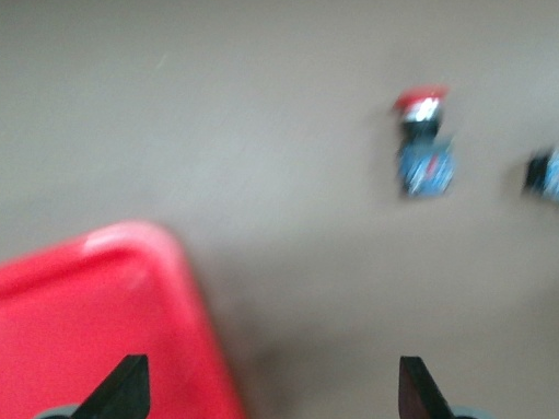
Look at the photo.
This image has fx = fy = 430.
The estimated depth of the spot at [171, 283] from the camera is 28.9 centimeters.
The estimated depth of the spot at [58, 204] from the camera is 30.8 centimeters.
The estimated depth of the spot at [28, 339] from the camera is 30.1 centimeters.
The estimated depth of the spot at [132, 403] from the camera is 13.9 centimeters.
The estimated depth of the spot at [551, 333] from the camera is 35.0 centimeters.
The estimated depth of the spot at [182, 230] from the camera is 31.7 centimeters.
